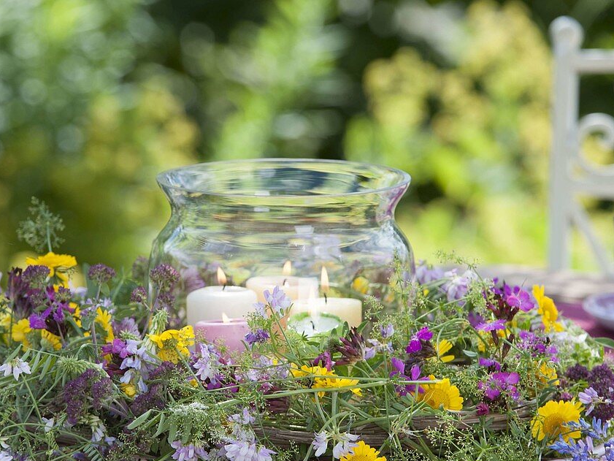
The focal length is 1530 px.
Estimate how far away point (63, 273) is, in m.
1.023
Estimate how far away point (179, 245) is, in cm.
102.5
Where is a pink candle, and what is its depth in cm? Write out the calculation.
Pixel: (224, 332)
Edge pixels: (194, 327), (244, 335)
Size in the image = √((244 - 194)² + (335 - 327)²) = 51 px
Actual size ≈ 3.2 cm
Depth = focal length × actual size / size in the image = 1530 × 3.2 / 51 = 96.0 cm
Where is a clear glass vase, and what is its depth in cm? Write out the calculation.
Pixel: (282, 237)
Edge pixels: (154, 244), (400, 229)
Size in the image = √((400 - 154)² + (244 - 229)²) = 246 px
Actual size ≈ 16.2 cm
Depth = focal length × actual size / size in the image = 1530 × 16.2 / 246 = 100.8 cm
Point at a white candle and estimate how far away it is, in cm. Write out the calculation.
Pixel: (283, 283)
Edge pixels: (244, 284), (316, 284)
Size in the image = 316 - 244 = 72 px
Actual size ≈ 4.6 cm
Depth = focal length × actual size / size in the image = 1530 × 4.6 / 72 = 97.7 cm
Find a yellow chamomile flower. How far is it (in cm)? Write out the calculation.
Pixel: (324, 379)
Edge pixels: (291, 368), (361, 389)
Size in the image = √((361 - 291)² + (389 - 368)²) = 73 px
Actual size ≈ 4.2 cm
Depth = focal length × actual size / size in the image = 1530 × 4.2 / 73 = 88.0 cm
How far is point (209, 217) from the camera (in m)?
1.000
